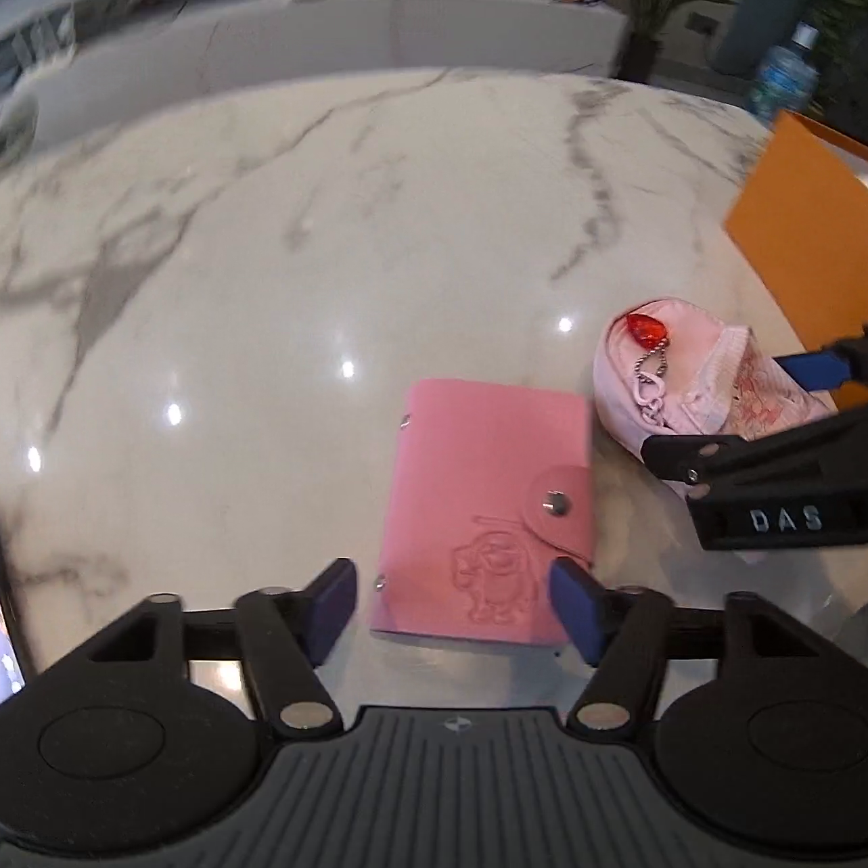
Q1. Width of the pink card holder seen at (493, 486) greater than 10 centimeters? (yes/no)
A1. No.

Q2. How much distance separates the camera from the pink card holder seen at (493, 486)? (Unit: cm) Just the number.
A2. 18.5

